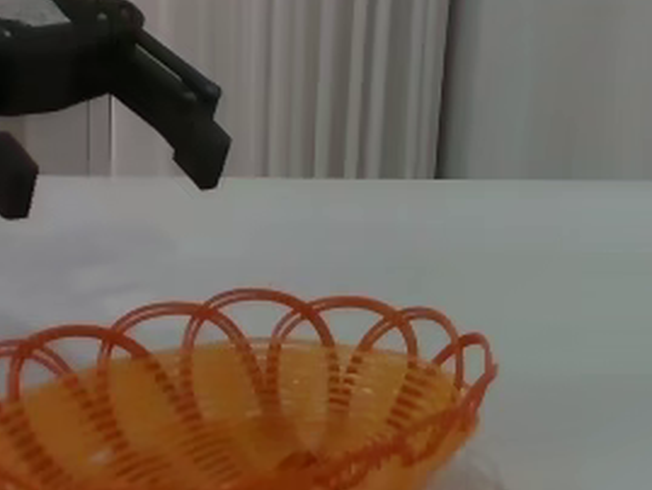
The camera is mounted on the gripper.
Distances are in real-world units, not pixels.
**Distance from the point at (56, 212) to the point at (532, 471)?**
Approximately 13.3 inches.

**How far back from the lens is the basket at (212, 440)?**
18.1 inches from the camera.

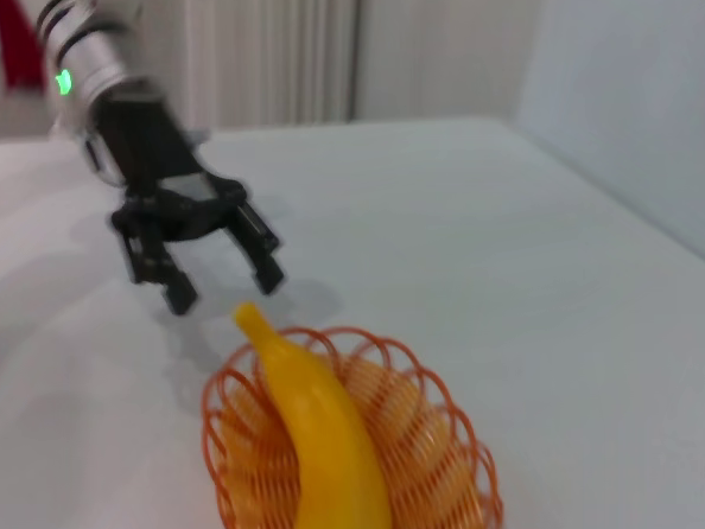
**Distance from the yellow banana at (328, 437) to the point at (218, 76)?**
Approximately 58.2 inches.

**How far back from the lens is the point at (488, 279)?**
21.8 inches from the camera.

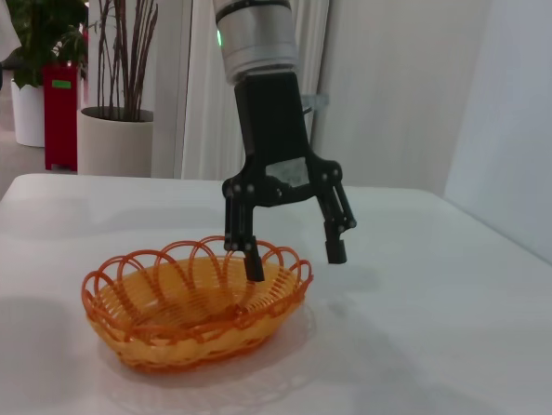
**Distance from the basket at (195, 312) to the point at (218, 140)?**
Approximately 51.2 inches.

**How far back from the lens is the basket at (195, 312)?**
16.7 inches from the camera.

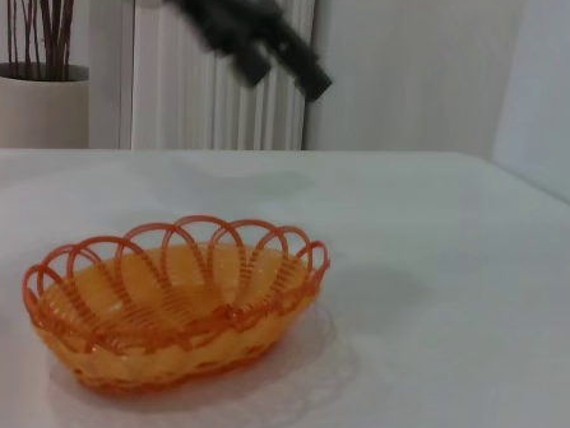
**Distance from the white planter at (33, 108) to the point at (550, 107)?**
Approximately 62.9 inches.

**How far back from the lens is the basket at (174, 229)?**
18.2 inches from the camera.

